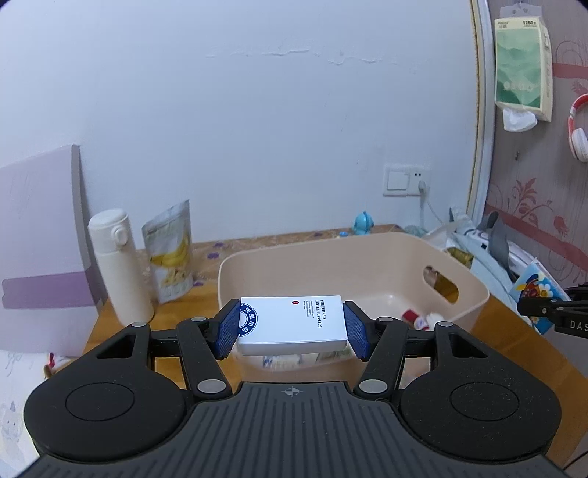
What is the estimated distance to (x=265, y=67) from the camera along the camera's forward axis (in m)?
0.54

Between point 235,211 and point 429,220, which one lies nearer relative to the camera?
point 235,211

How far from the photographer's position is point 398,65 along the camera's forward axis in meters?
0.60

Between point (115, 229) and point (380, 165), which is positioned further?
point (380, 165)

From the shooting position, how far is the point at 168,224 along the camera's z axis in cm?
41.0

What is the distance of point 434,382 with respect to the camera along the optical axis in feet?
0.19

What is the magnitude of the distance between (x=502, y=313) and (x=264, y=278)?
17.01 inches

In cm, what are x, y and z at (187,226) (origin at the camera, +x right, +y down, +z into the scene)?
(-18.9, -2.6, 46.9)

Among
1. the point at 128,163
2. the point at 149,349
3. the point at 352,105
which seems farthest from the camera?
the point at 352,105

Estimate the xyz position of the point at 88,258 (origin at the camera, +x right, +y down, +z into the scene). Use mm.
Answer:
(-492, 41, 528)

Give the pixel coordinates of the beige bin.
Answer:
[459, 294]

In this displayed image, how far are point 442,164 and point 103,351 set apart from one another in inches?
36.18

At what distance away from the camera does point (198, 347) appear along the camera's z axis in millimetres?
79

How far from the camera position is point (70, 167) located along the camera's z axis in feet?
1.48

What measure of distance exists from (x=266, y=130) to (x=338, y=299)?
1.785 ft

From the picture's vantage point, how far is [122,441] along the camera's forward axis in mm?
36

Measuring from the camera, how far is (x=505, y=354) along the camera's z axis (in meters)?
0.30

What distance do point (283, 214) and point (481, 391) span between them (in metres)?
0.65

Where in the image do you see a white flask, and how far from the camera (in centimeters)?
(119,268), 32.6 centimeters

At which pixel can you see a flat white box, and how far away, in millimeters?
[292,323], 133 millimeters

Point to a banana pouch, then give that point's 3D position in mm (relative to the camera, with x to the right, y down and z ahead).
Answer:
(170,253), at (-203, 21, 425)
